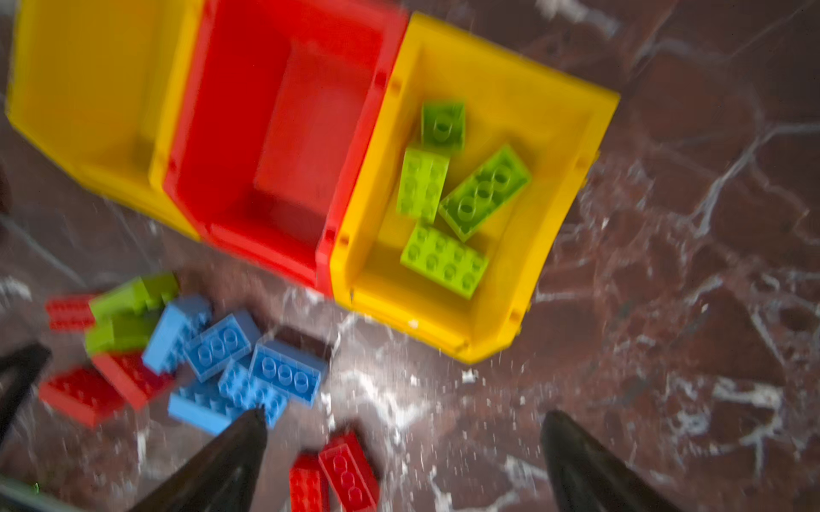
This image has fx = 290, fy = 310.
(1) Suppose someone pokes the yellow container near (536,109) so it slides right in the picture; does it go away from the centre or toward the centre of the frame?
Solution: Away from the centre
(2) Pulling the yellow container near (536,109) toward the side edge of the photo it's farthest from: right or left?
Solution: Left
